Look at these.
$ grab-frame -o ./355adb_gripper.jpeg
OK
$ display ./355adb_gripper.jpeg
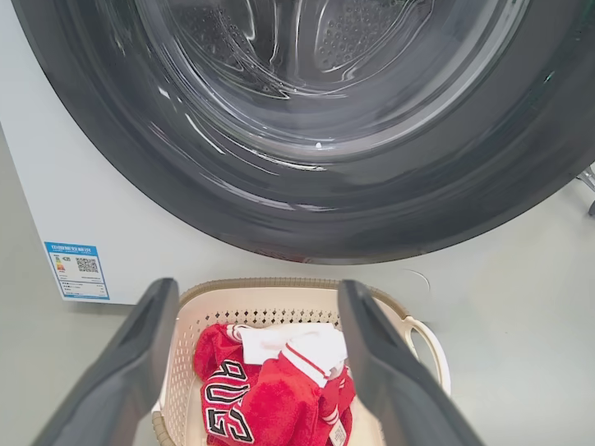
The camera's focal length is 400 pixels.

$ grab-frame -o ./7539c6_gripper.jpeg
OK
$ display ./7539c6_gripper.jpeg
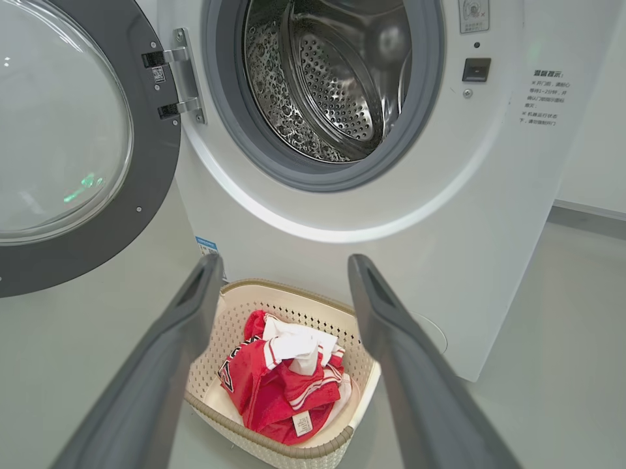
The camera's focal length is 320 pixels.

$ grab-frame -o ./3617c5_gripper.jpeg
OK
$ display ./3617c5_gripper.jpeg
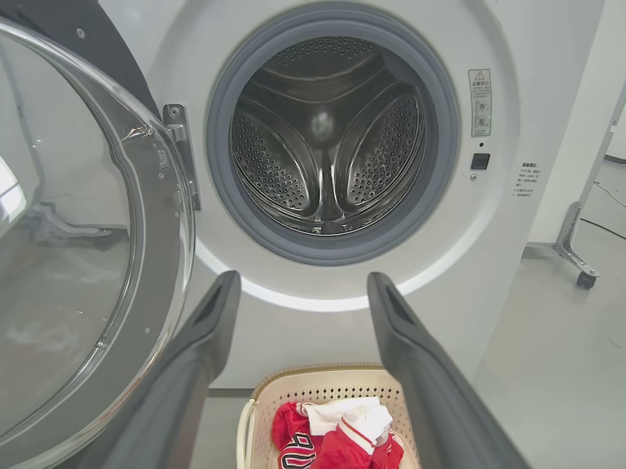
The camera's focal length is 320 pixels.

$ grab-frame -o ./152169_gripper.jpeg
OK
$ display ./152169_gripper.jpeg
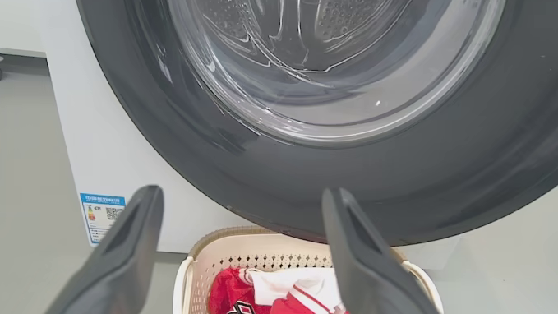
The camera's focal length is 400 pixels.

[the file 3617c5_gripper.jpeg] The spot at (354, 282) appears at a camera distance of 0.504m.
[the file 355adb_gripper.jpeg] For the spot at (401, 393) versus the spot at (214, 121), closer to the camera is the spot at (401, 393).
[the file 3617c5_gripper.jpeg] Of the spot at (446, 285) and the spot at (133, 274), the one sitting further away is the spot at (446, 285).
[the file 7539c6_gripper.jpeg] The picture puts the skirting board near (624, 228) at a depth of 0.880m.
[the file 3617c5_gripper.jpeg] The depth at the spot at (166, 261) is 0.348m.
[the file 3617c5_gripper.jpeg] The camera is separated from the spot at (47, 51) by 0.175m.
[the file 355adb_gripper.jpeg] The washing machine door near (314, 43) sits 0.388m from the camera.
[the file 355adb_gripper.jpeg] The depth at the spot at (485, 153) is 0.385m.
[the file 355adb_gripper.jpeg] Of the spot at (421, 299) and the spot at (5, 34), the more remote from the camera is the spot at (421, 299).
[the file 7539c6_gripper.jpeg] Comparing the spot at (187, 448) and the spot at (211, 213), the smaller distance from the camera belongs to the spot at (187, 448).
